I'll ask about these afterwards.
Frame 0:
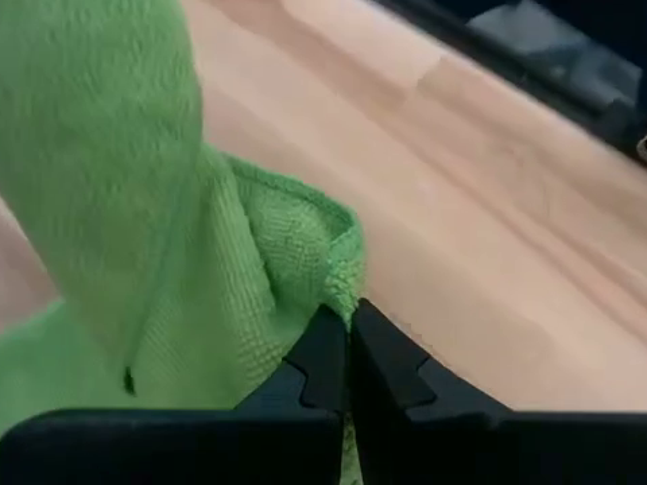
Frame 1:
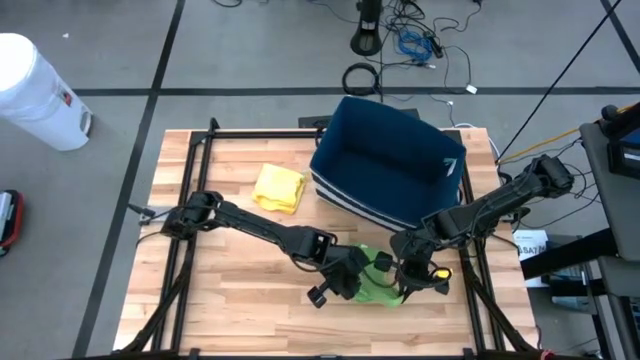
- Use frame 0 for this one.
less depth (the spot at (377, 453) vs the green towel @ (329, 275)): the spot at (377, 453)
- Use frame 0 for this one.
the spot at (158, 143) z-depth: 11.7 centimeters
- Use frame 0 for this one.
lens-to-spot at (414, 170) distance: 22.4 centimeters
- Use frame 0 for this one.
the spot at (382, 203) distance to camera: 22.0 centimeters
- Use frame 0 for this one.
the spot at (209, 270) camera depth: 12.0 centimeters
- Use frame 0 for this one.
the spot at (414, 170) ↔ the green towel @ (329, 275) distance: 13.8 centimeters
